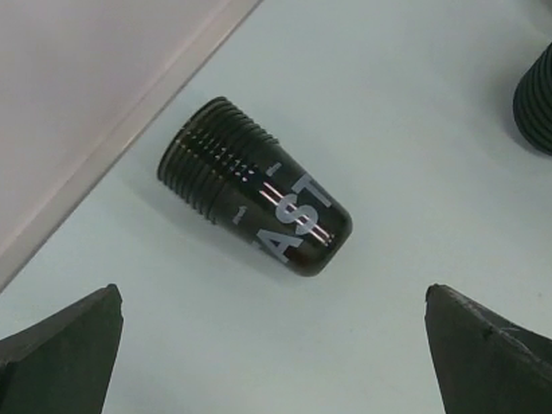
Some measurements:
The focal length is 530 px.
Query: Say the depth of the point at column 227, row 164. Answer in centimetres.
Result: Around 39.8 centimetres.
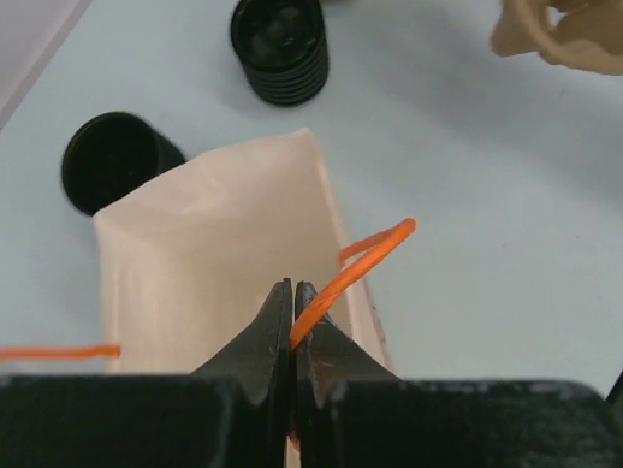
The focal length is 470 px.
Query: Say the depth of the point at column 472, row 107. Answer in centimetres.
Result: Around 47.3 centimetres.
